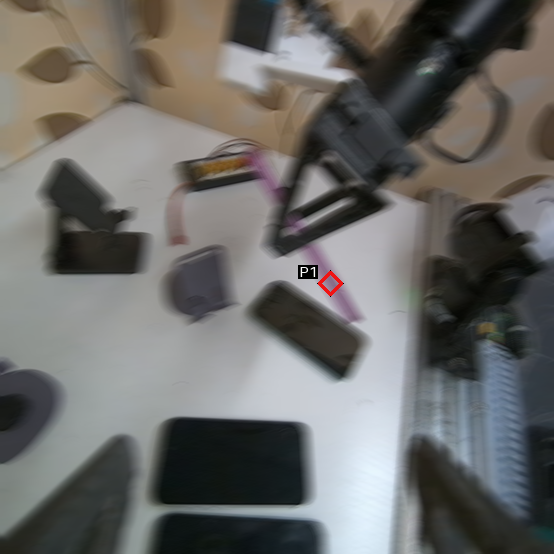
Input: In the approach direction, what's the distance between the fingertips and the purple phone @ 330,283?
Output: 14.2cm.
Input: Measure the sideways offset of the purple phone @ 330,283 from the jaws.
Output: About 4.5cm to the right.
